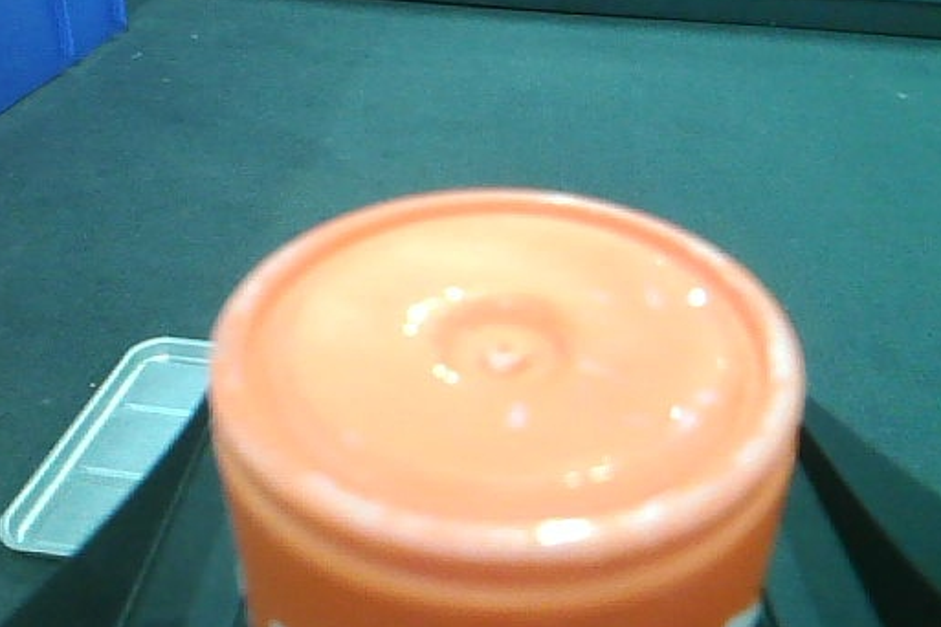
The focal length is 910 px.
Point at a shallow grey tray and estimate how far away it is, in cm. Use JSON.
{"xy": [149, 395], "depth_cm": 48.3}
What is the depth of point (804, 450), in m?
0.099
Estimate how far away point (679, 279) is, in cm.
9.1
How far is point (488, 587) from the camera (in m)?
0.065
